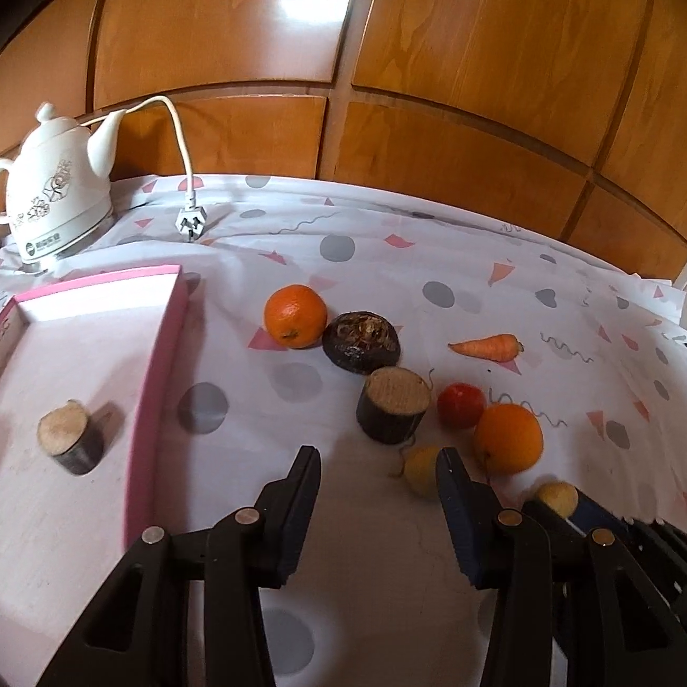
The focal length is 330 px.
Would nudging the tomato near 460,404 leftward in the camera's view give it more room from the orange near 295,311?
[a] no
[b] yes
[a]
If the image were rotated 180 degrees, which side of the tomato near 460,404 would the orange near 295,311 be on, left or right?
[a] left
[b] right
[b]
